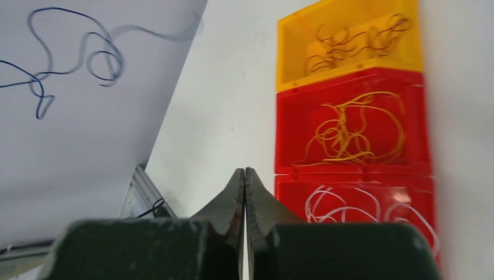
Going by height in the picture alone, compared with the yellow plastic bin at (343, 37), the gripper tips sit lower.
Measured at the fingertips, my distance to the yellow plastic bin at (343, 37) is 13.4in.
